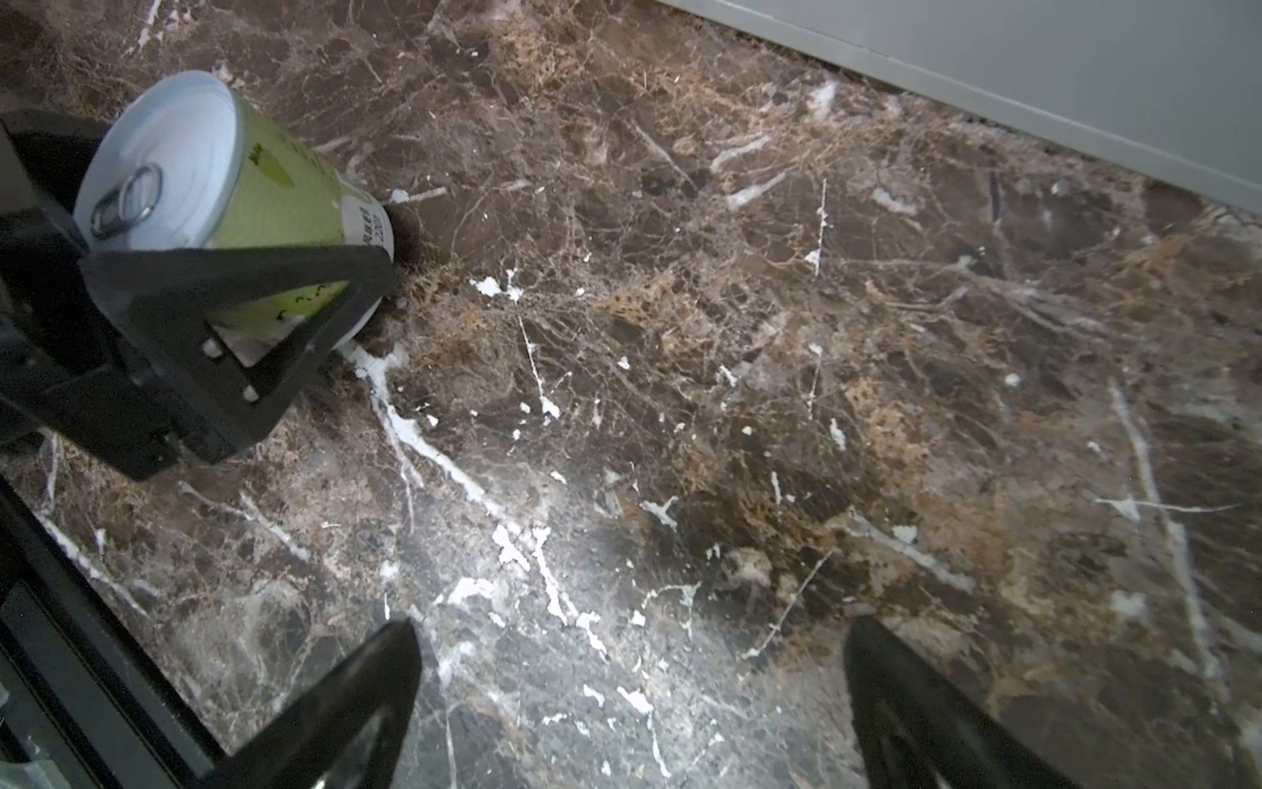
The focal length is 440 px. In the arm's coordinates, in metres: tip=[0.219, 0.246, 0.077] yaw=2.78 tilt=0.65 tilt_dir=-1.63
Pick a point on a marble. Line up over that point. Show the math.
Marble: pixel (682, 356)
Going straight down, the gripper lands at: (666, 568)
Error right in the picture ≈ 0.007 m
Error up in the picture ≈ 0.072 m
Picture right, in the arm's axes = (cos(yaw), sin(yaw)) = (cos(2.78), sin(2.78)) = (-0.935, 0.354)
Picture up, in the arm's axes = (-sin(yaw), cos(yaw)) = (-0.354, -0.935)
Move = error right × picture right + error up × picture up = 0.007 × (-0.935, 0.354) + 0.072 × (-0.354, -0.935) = (-0.032, -0.065) m
Goal = tip + move = (0.219, 0.246) + (-0.032, -0.065) = (0.187, 0.181) m
Length of the move = √((-0.032)² + (-0.065)²) = 0.072 m
Lined up before the move (within 0.02 m)? 0.072 ≥ 0.02, so no
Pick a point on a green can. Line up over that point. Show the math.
Green can: pixel (238, 191)
Going straight down, the gripper lands at: (666, 568)
Error right in the picture ≈ -0.123 m
Error up in the picture ≈ 0.113 m
Picture right, in the arm's axes = (cos(yaw), sin(yaw)) = (cos(2.78), sin(2.78)) = (-0.935, 0.354)
Picture up, in the arm's axes = (-sin(yaw), cos(yaw)) = (-0.354, -0.935)
Move = error right × picture right + error up × picture up = -0.123 × (-0.935, 0.354) + 0.113 × (-0.354, -0.935) = (0.075, -0.149) m
Goal = tip + move = (0.219, 0.246) + (0.075, -0.149) = (0.294, 0.097) m
Length of the move = √(0.075² + (-0.149)²) = 0.167 m
Lined up before the move (within 0.02 m)? 0.167 ≥ 0.02, so no
